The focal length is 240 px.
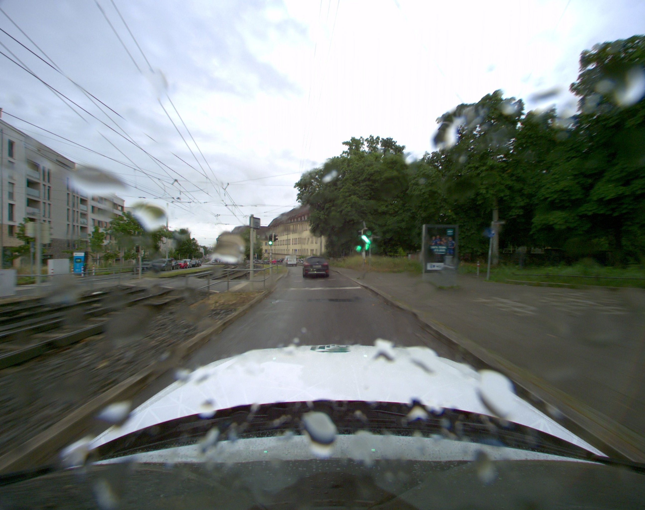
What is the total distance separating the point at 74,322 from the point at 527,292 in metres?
13.3

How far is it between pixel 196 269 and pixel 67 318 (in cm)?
2538

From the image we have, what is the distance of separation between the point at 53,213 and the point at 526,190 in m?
66.9

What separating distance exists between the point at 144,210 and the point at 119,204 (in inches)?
2007

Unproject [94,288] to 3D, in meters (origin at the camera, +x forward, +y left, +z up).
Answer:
(12.52, 12.05, -1.79)

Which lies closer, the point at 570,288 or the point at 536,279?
the point at 570,288

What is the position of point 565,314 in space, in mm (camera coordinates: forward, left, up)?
(5294, -5229, -1318)

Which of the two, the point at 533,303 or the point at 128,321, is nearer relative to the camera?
the point at 128,321

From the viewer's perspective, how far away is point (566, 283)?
371 inches

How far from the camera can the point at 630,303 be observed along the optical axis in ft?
20.9

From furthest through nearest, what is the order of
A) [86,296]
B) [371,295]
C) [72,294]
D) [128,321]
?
[72,294] → [86,296] → [371,295] → [128,321]

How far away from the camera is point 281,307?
23.0 ft

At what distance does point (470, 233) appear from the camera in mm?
21436

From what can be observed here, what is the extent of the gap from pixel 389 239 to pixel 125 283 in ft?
94.6

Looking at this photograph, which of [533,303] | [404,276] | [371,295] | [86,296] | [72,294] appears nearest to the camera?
[533,303]

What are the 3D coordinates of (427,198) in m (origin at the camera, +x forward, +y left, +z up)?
(21.65, -9.02, 4.84)

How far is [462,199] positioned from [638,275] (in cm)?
1686

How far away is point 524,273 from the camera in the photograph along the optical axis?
39.2ft

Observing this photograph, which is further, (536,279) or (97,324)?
(536,279)

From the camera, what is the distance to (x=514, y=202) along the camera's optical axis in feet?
65.6

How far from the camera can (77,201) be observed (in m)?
48.9

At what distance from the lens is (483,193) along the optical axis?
19.6 metres

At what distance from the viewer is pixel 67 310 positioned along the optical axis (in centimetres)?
766
